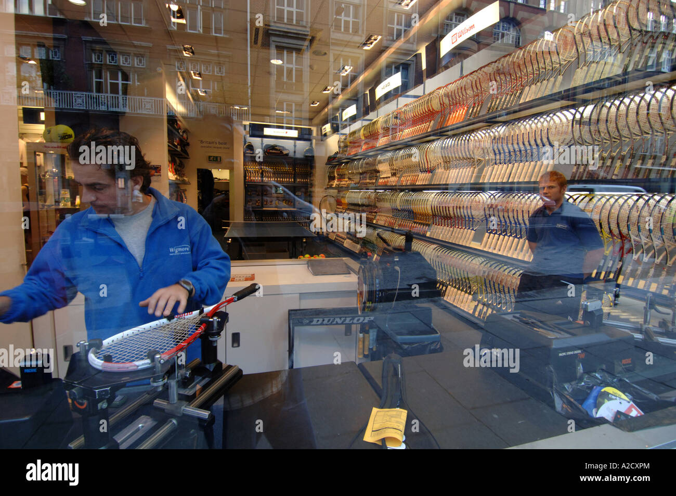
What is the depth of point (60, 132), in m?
1.217
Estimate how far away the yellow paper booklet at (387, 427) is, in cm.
85.0
